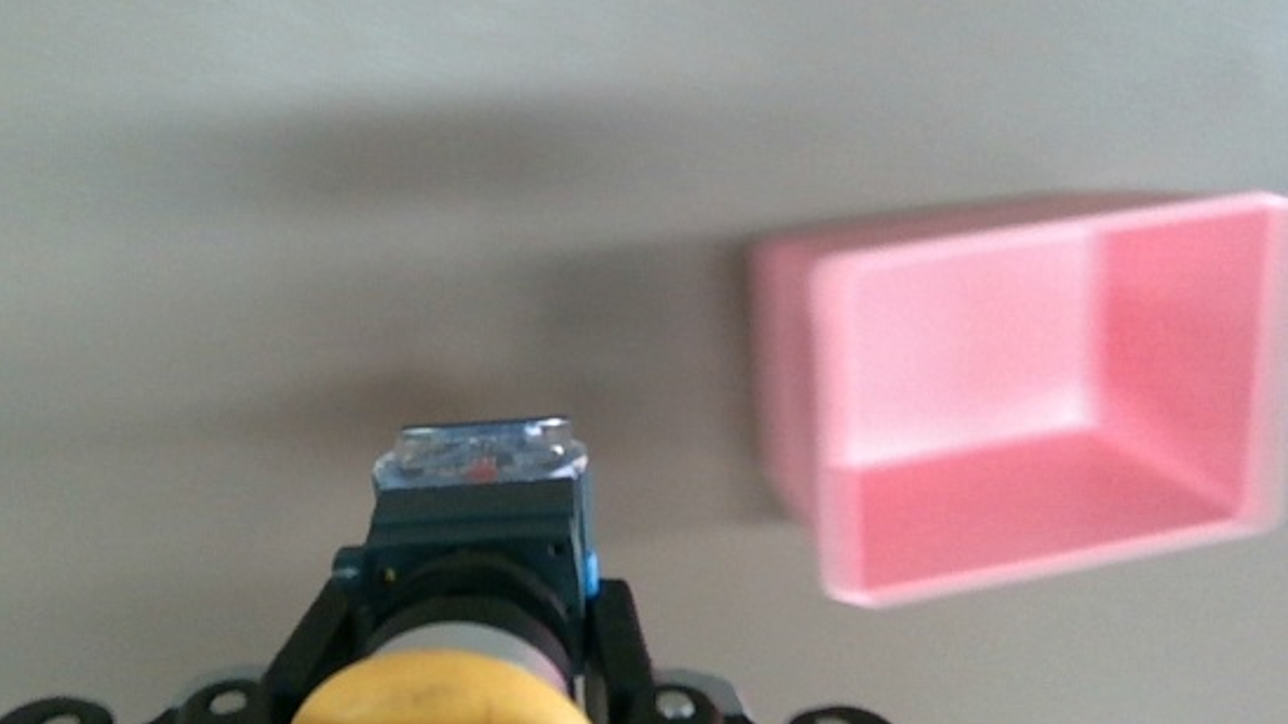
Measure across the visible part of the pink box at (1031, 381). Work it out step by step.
Real size: about 12.3 cm
Opposite edges: (1011, 202), (1053, 571)
Size in the image = sqrt((1053 - 1011)^2 + (571 - 202)^2) = 371 px
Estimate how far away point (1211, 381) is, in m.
0.291
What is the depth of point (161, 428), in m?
0.300
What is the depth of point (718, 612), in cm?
34.9
